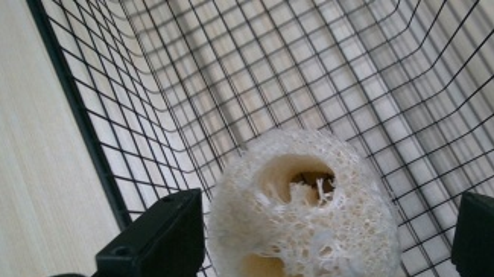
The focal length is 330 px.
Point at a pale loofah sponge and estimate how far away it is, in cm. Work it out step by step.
Location: (304, 245)
Endpoints: (212, 258), (386, 198)
Apparent size = √((386 - 212)² + (258 - 198)²) = 184 px
Real size ≈ 5.1 cm
Distance = focal length · real size / apparent size = 330 · 5.1 / 184 = 9.1 cm
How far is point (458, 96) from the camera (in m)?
0.179
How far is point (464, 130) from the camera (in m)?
0.177
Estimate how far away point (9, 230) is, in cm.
19.4
